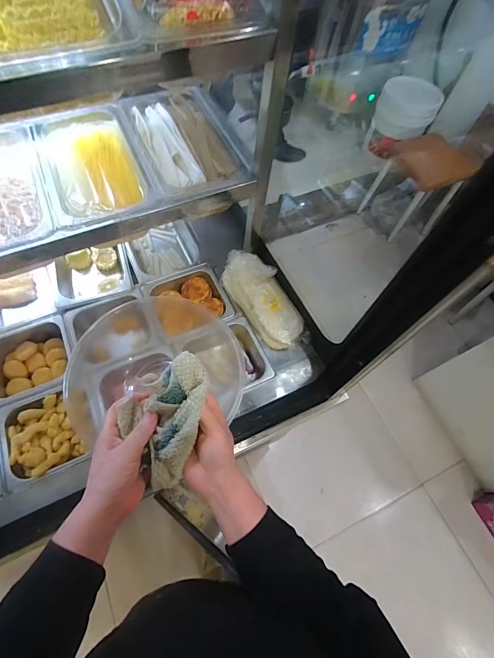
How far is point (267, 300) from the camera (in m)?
0.70
